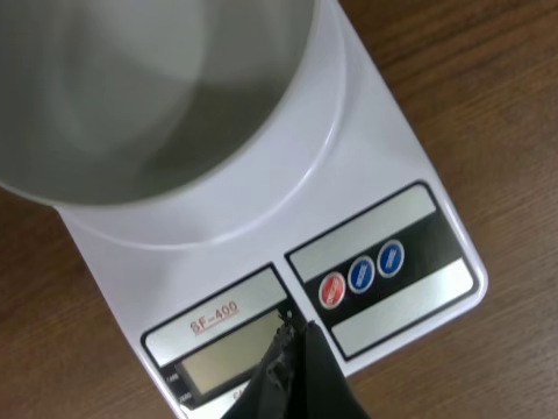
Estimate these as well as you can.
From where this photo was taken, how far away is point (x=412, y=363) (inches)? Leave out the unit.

6.9

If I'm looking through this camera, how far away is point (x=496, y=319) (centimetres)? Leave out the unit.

17.1

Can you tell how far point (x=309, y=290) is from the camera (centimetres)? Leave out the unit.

16.3

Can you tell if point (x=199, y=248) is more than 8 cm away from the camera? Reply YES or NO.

YES.

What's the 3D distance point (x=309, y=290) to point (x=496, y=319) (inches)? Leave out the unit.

3.6

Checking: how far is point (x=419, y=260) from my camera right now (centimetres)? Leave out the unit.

15.8

